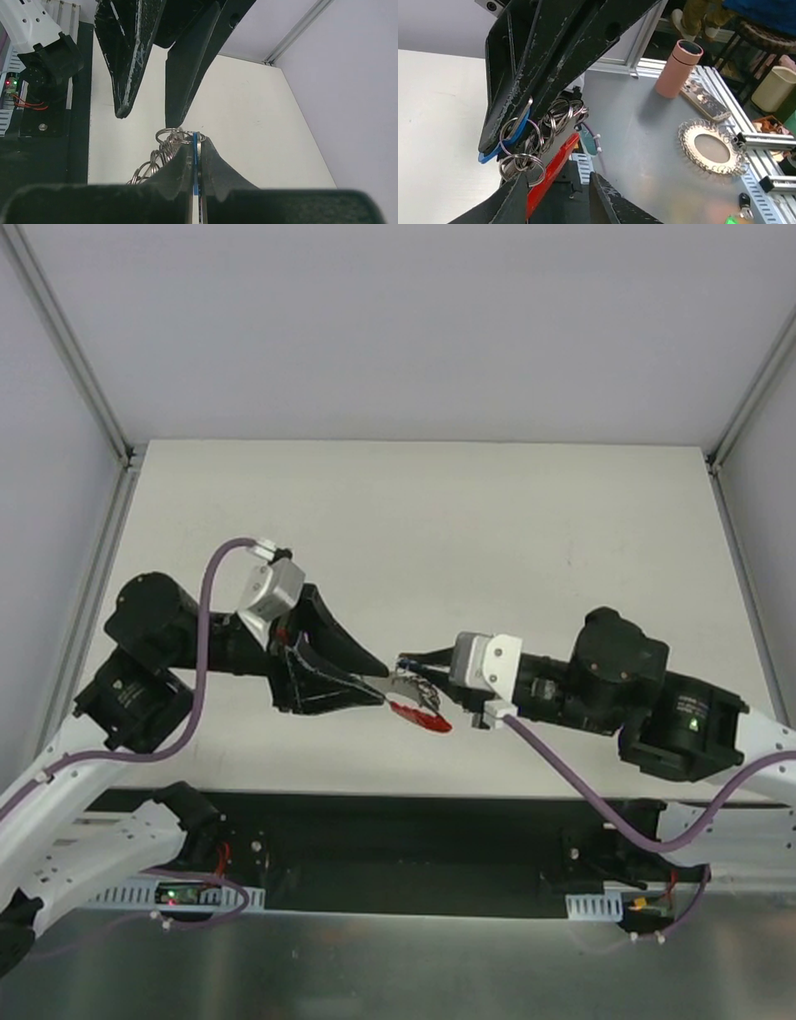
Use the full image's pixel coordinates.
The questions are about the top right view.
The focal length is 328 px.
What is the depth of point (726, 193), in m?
0.669
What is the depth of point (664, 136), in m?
0.741
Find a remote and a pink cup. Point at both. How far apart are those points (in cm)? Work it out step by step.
Remote: at (704, 99), depth ≈ 84.6 cm
Pink cup: at (678, 68), depth ≈ 77.7 cm
Gap in the image plane ≈ 11.3 cm
Depth gap = 84.6 − 77.7 = 6.9 cm
Distance = √(gap in the image plane² + depth gap²) = √(11.3² + 6.9²) = 13.2 cm
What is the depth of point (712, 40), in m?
2.368
